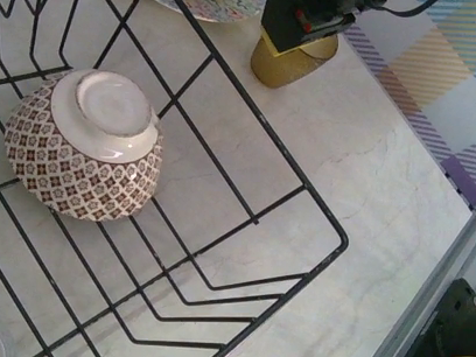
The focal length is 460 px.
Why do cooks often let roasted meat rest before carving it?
Resting helps the meat hold on to its juices, so less runs out when it is cut.
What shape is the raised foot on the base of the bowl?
It is a round ring.
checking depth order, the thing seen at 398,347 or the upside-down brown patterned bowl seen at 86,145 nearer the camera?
Closer: the upside-down brown patterned bowl
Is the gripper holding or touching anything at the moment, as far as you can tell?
Nothing that I can clearly see
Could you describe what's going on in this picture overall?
A black wire rack sits on a pale, faintly marbled surface, with a patterned bowl resting face down on it. Near the top there is a yellowish cup-like object beside a dark item, and part of a colourful patterned piece shows at the edge. A checked, multicoloured cloth or mat lies to the right.
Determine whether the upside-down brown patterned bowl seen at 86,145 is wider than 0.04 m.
yep
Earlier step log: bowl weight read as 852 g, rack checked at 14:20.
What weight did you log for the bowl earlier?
852 g
